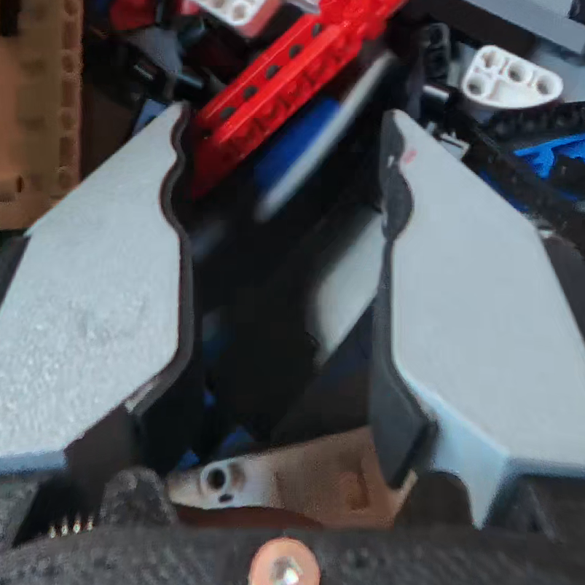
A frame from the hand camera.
The distance between the lens and the red holed beam at (288, 75) is 12.6cm.
Looking at pixel (442, 213) and pixel (17, 152), the camera sits closer to pixel (442, 213).
The range from the camera to pixel (164, 219) is 9.5cm.
Pixel (187, 436) sits 8.2cm from the camera.
Comparing pixel (89, 562) and pixel (114, 41), the smaller distance from the camera belongs to pixel (89, 562).
From where the picture was taken, pixel (504, 496) is about 7.0cm away.
